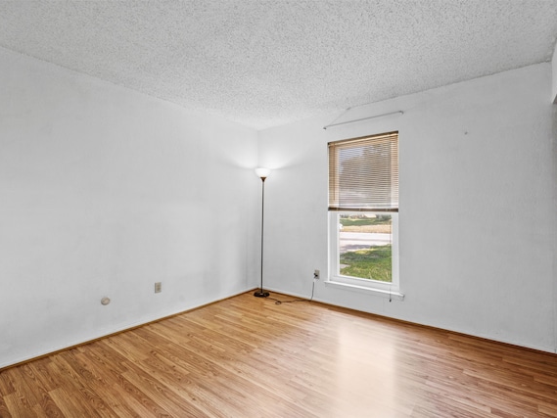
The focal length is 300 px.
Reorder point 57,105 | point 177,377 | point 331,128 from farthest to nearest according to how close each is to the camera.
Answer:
point 331,128
point 57,105
point 177,377

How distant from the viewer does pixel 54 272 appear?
267 centimetres

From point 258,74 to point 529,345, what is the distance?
3402mm

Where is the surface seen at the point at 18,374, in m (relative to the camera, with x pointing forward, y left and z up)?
(2.32, 1.93, -1.23)

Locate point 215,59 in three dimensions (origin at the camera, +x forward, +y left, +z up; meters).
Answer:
(2.56, 0.52, 1.26)

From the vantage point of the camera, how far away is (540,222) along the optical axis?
2.51 m

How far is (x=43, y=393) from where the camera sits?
208 centimetres

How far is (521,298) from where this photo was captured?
8.51 feet

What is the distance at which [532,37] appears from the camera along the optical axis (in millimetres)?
2171

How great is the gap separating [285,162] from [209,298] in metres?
2.11

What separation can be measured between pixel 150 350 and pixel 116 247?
1.07 metres

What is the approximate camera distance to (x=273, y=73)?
2.81m

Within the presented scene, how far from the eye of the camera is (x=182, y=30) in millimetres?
2176

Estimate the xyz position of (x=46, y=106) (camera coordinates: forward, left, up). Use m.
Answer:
(2.63, 1.96, 0.87)

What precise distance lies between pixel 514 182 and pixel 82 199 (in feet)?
12.8

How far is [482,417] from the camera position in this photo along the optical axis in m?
1.74

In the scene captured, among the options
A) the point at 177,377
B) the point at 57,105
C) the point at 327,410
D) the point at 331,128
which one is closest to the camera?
the point at 327,410

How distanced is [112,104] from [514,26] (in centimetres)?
344

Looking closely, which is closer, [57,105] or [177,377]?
[177,377]

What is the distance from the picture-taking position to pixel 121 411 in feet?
6.16

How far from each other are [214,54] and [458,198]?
8.52 feet

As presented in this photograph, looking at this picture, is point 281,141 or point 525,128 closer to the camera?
point 525,128

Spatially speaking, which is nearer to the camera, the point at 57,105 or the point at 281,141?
the point at 57,105
